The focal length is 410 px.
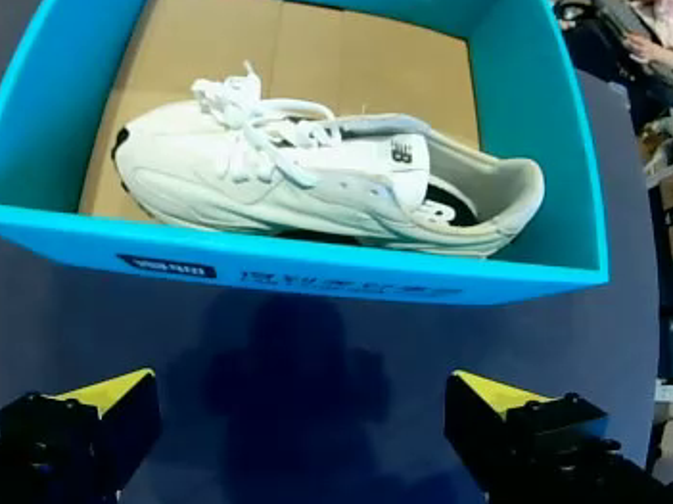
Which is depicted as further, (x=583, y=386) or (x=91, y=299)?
(x=583, y=386)

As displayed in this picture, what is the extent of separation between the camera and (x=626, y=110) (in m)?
0.48

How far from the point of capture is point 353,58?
1.183ft

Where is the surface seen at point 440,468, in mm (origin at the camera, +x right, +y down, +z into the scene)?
(93, 189, 309)

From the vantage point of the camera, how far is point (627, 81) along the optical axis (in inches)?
35.06

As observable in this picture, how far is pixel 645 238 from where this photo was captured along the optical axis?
0.43 meters

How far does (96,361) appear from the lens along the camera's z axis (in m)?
0.26

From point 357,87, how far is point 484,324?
24.7 centimetres

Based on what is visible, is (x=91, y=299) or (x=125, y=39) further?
(x=125, y=39)

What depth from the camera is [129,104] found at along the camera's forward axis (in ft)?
0.98

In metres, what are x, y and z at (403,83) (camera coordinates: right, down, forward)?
(0.068, -0.164, 0.369)

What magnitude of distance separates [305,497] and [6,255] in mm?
316

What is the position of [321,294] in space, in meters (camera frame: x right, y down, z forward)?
(-0.011, 0.032, 0.303)

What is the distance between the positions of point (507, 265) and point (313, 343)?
0.537 ft

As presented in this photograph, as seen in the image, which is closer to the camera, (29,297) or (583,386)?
(29,297)

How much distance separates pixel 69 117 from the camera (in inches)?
9.20

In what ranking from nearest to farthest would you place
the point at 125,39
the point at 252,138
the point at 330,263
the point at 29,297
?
the point at 330,263, the point at 252,138, the point at 29,297, the point at 125,39

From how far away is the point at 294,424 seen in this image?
0.951 ft

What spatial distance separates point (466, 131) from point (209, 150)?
0.26m

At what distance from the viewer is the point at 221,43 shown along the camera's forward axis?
1.081 feet

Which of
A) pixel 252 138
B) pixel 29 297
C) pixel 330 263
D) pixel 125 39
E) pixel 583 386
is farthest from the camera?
pixel 583 386

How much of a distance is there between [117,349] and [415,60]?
384mm

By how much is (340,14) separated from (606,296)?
0.43 meters
